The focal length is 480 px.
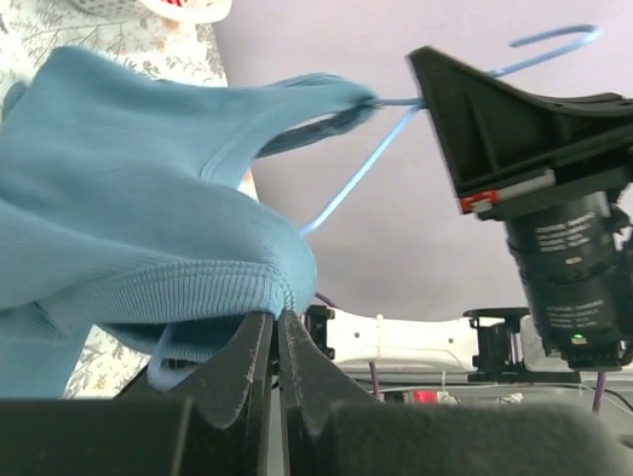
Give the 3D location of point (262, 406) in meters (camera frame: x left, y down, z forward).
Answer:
(0.009, 0.028, 0.076)

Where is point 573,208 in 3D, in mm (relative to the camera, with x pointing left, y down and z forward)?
(-142, -16, 275)

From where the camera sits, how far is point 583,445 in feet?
0.10

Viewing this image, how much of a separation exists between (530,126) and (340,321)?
1.071 ft

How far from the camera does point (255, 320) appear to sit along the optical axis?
124 mm

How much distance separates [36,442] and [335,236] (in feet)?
2.62

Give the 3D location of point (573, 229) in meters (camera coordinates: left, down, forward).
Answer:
(-0.145, -0.004, 0.279)

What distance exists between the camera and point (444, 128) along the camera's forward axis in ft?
0.92

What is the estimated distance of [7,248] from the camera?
0.19 m

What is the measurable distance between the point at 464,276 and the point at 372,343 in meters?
0.31

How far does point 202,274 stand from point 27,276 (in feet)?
0.31

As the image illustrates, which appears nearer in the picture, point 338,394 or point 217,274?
point 338,394

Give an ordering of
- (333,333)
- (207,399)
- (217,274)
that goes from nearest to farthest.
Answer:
(207,399)
(217,274)
(333,333)

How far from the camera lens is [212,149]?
237 mm

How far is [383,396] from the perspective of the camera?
2.819ft

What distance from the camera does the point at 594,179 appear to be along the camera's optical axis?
25.9 cm

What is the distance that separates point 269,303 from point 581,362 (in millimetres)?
287

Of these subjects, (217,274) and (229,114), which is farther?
(229,114)

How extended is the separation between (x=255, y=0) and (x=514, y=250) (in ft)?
1.93

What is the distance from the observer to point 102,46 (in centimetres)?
46.4

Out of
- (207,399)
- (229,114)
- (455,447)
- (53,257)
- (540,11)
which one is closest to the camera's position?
(455,447)

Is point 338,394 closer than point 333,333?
Yes

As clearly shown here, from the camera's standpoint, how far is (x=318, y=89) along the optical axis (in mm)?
286
